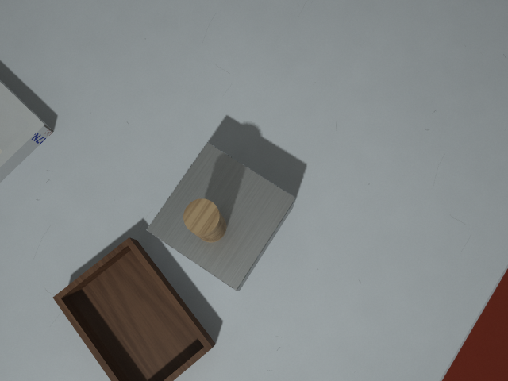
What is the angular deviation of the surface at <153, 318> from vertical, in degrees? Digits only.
90

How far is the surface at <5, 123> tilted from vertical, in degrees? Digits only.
90

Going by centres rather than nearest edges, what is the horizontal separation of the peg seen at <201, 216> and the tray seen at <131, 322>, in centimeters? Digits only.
7.3

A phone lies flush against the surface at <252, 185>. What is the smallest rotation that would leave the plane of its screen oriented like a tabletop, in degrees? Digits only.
0

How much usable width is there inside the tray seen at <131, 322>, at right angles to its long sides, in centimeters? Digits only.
5.0

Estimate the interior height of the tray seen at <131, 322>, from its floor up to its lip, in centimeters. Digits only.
1.4

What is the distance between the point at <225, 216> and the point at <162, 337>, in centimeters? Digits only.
8.8

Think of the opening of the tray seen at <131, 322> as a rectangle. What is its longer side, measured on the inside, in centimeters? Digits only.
7.7

